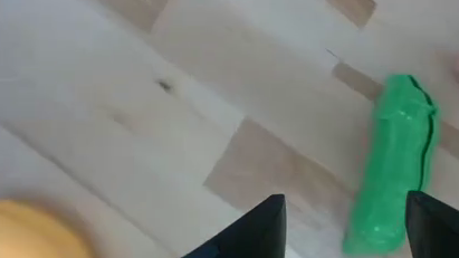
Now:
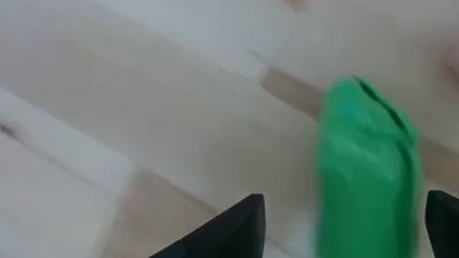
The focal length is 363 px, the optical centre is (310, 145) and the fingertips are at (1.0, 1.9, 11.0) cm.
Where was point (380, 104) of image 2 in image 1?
[420, 90]
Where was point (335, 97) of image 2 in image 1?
[391, 84]
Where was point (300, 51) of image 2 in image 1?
[361, 54]
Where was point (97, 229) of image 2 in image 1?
[215, 156]
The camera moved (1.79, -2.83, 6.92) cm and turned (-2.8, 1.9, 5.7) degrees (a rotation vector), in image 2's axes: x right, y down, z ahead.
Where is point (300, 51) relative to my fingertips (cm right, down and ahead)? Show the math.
Same point in image 1: (361, 54)
Lens distortion: small
Without the rotation = (361, 54) rotated by (2.8, -1.9, -5.7) degrees = (339, 31)
Parallax in x = 339 - 300 = 39 px
Pixels from centre = 339 - 310 = 29 px
Depth = (focal length * move right - pixels from centre * move ahead) / parallax = (363 * 1.79 - 29 * 6.92) / 39 = (649.77 - 200.68) / 39 = 449.09 / 39 = 11.5 cm
Right of the camera = (x - centre x) * depth / focal length = (300 - 310) * 11.5 / 363 = -0.3 cm
Down from the camera = (y - centre y) * depth / focal length = (51 - 145) * 11.5 / 363 = -3.0 cm
Offset = (right, down, depth) - fingertips = (-0.3, -3.0, 11.5) - (1.0, 1.9, 11.0) = (-1.3, -4.9, 0.5) cm
Would the fingertips close on that exact spot? no
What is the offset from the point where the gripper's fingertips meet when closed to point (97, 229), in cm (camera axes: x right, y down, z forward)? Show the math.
Same point in image 1: (215, 156)
Lens distortion: small
Without the rotation = (215, 156) rotated by (2.8, -1.9, -5.7) degrees = (203, 148)
Parallax in x = 203 - 97 = 106 px
Pixels from centre = 203 - 310 = -107 px
Depth = (focal length * move right - pixels from centre * move ahead) / parallax = (363 * 1.79 - (-107) * 6.92) / 106 = (649.77 - (-740.44)) / 106 = 1390.21 / 106 = 13.1 cm
Right of the camera = (x - centre x) * depth / focal length = (97 - 310) * 13.1 / 363 = -7.7 cm
Down from the camera = (y - centre y) * depth / focal length = (229 - 145) * 13.1 / 363 = 3.0 cm
Offset = (right, down, depth) - fingertips = (-7.7, 3.0, 13.1) - (1.0, 1.9, 11.0) = (-8.7, 1.1, 2.1) cm
Would the fingertips close on that exact spot? no
